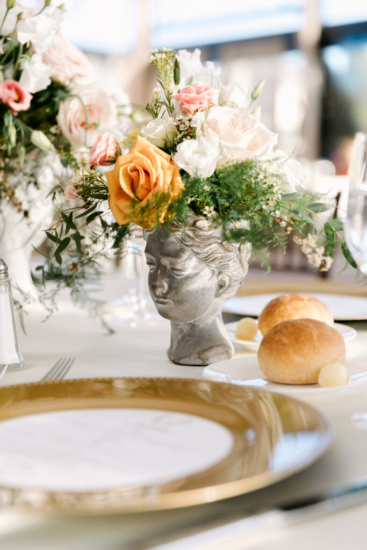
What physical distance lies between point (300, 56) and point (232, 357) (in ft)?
25.9

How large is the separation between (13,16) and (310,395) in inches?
37.3

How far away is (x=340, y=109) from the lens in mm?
7918

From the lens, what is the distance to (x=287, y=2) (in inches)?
324

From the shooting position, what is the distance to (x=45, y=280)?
111 cm

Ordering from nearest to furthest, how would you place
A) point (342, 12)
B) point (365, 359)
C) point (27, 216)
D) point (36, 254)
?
point (365, 359)
point (27, 216)
point (36, 254)
point (342, 12)

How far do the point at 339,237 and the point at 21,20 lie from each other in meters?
0.79

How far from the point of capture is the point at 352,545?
47cm

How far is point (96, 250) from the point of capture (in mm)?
1104

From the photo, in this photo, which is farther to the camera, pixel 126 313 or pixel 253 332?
pixel 126 313

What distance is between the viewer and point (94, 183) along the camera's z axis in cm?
93

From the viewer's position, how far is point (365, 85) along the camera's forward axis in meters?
7.74

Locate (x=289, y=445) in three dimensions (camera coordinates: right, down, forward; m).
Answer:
(0.09, 0.14, 0.55)

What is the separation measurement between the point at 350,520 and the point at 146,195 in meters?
0.46

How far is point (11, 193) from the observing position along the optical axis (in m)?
1.32

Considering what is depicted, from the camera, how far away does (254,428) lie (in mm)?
594

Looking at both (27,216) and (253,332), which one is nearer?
(253,332)

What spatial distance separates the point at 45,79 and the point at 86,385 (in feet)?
2.55

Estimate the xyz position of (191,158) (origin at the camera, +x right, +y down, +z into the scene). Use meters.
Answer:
(0.01, -0.14, 0.81)

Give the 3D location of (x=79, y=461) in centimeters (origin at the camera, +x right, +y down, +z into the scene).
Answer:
(-9, 15, 53)

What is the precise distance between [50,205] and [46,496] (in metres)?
1.01

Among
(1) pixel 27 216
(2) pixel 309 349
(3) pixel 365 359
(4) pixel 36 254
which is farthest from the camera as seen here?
(4) pixel 36 254

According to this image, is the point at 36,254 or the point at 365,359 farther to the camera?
the point at 36,254
